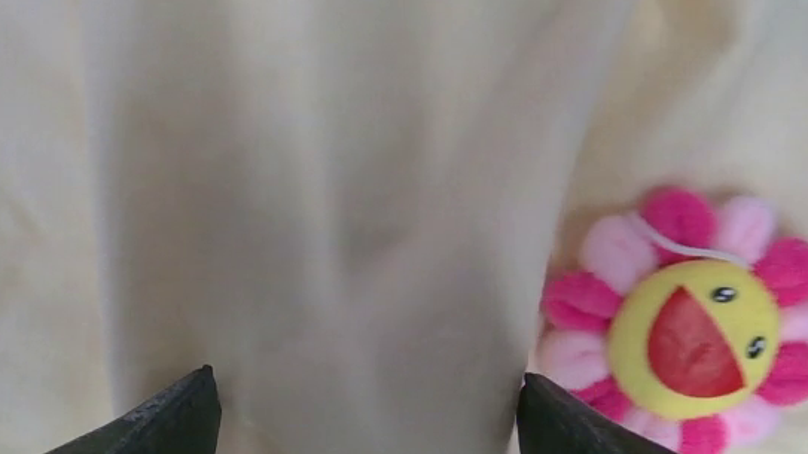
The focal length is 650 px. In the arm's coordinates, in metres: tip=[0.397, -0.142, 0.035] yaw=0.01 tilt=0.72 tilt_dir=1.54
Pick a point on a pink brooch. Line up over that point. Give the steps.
Pink brooch: pixel (692, 319)
Spot straight below the gripper: (366, 378)
Gap right in the picture ≈ 0.075 m
Gap up in the picture ≈ 0.016 m
Picture right, in the arm's axes = (cos(yaw), sin(yaw)) = (cos(0.01), sin(0.01)) = (1.000, 0.010)
Picture up, in the arm's axes = (-sin(yaw), cos(yaw)) = (-0.010, 1.000)
Move = gap right * picture right + gap up * picture up = 0.075 * (1.000, 0.010) + 0.016 * (-0.010, 1.000) = (0.075, 0.017) m
Target = tip + move = (0.397, -0.142) + (0.075, 0.017) = (0.472, -0.125) m
Length of the move = sqrt(0.075^2 + 0.017^2) = 0.077 m
Lined up to begin with (within 0.02 m)? 0.077 >= 0.02, so no
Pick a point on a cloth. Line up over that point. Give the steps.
Cloth: pixel (118, 164)
Spot straight below the gripper: (366, 378)
Gap right in the picture ≈ -0.059 m
Gap up in the picture ≈ 0.050 m
Picture right, in the arm's axes = (cos(yaw), sin(yaw)) = (cos(0.01), sin(0.01)) = (1.000, 0.010)
Picture up, in the arm's axes = (-sin(yaw), cos(yaw)) = (-0.010, 1.000)
Move = gap right * picture right + gap up * picture up = -0.059 * (1.000, 0.010) + 0.050 * (-0.010, 1.000) = (-0.059, 0.049) m
Target = tip + move = (0.397, -0.142) + (-0.059, 0.049) = (0.338, -0.093) m
Length of the move = sqrt((-0.059)^2 + 0.049^2) = 0.077 m
Lined up to begin with (within 0.02 m)? 0.077 >= 0.02, so no
